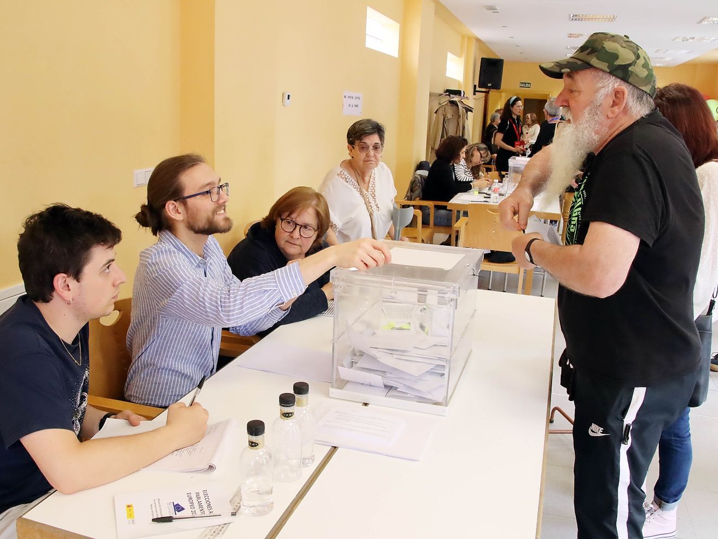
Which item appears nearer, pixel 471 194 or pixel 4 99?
pixel 4 99

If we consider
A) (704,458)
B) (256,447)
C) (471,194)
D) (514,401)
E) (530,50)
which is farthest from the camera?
(530,50)

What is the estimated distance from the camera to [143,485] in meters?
1.24

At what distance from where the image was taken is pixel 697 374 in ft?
6.04

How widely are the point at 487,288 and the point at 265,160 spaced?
8.65 feet

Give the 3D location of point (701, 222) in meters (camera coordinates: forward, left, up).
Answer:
(1.59, -0.88, 0.12)

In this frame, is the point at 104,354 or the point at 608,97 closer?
the point at 608,97

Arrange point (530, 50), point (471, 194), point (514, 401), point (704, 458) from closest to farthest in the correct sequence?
point (514, 401)
point (704, 458)
point (471, 194)
point (530, 50)

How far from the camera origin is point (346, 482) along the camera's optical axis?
128cm

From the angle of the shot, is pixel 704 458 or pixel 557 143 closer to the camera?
pixel 557 143

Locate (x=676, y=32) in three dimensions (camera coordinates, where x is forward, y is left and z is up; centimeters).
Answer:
(1079, -556, 415)

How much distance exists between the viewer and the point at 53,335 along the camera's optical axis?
4.54 feet

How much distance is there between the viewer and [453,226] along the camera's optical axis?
5.53 meters

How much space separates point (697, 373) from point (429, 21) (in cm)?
738

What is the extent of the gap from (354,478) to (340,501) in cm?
9

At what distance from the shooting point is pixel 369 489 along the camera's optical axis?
1260 mm

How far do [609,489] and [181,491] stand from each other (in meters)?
1.16

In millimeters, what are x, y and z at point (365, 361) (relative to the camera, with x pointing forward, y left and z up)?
(1681, -18, -255)

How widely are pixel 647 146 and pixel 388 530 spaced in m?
1.10

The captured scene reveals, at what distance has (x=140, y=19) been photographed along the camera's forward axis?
2.83 meters

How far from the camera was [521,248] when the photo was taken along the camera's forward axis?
1828 mm

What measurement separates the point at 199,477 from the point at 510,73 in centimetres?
2034

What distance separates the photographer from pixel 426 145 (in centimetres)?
986
